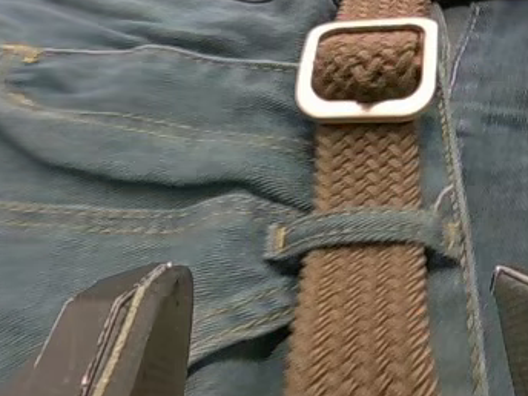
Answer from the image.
Of two statements, 'the buckle near x=405, y=108 is left of the centre' and 'the buckle near x=405, y=108 is right of the centre', which is false, the first or the second?
Answer:
the first
If the denim shorts near x=51, y=108 were shoved to the left across the picture, would it head toward the middle or the edge?
Answer:
the edge
